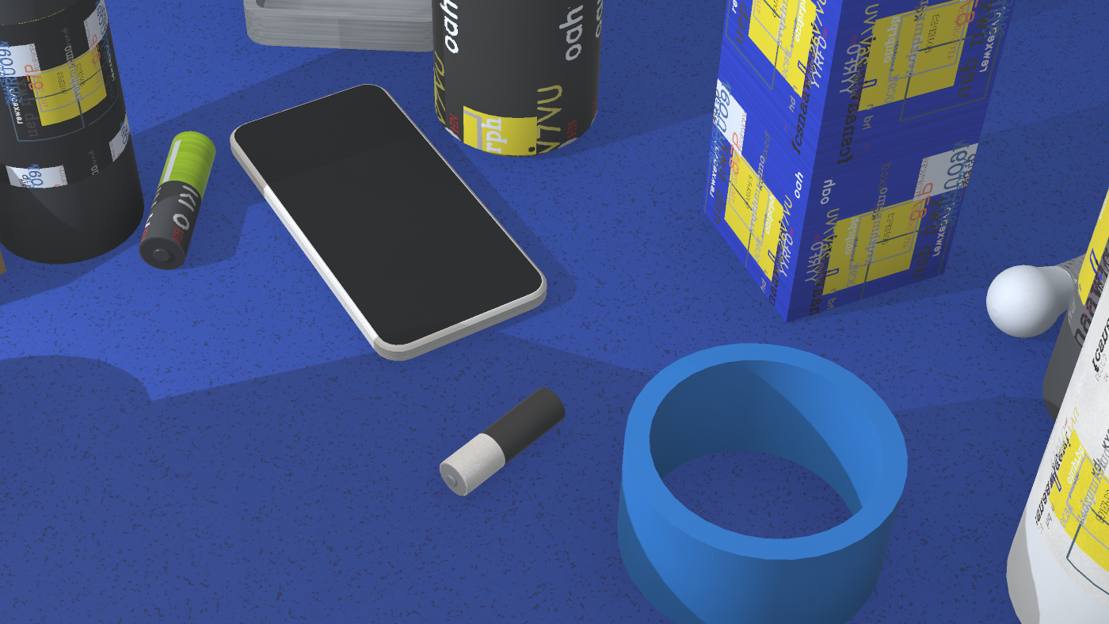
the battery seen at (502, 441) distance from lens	0.594 meters.
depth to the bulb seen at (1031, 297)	0.635 meters.
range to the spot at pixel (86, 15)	0.607 meters.
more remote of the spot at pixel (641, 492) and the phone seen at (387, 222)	The phone seen at (387, 222).
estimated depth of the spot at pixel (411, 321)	0.641 meters.
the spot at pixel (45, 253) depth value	0.666 meters.
